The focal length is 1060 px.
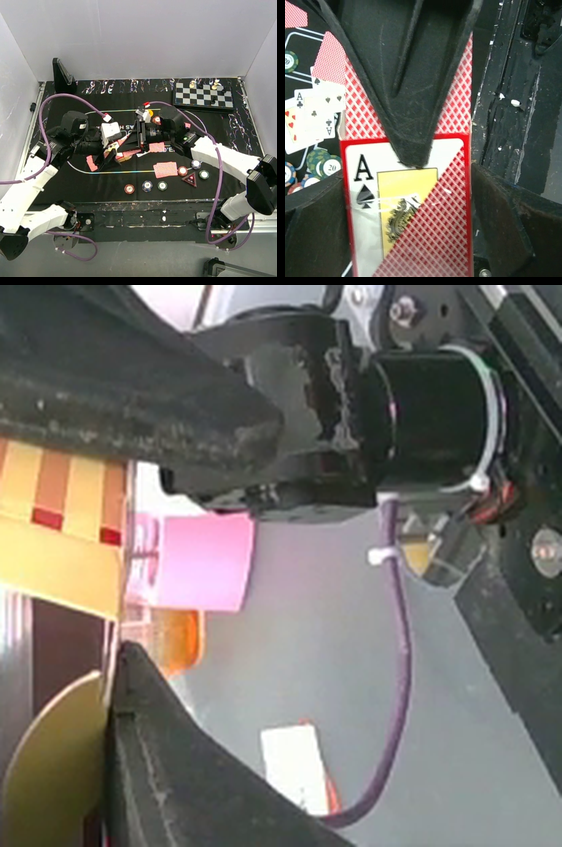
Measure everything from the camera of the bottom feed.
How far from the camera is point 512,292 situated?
1.565 ft

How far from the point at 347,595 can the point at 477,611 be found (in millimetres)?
126

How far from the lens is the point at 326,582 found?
660 mm

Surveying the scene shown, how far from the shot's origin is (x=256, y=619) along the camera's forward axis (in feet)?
2.498

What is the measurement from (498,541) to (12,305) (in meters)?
0.378

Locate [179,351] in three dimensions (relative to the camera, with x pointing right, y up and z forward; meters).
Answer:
(-0.015, 0.031, 0.151)

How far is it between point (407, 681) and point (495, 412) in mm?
167

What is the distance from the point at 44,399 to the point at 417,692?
1.522 ft

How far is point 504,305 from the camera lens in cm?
48.1

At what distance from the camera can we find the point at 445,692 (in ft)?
1.807

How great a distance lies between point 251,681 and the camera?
782 millimetres

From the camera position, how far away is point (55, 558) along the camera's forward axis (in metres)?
0.117

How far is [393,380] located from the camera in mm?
452

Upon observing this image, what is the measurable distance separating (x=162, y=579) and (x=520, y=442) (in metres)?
0.338

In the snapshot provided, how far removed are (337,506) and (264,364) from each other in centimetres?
6.5

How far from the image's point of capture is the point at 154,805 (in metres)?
0.088

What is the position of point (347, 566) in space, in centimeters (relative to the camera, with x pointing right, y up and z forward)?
(3.6, 0.0, 63.3)

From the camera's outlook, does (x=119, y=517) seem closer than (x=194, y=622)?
Yes

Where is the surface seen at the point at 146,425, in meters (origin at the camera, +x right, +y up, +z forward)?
(-0.017, 0.018, 0.134)
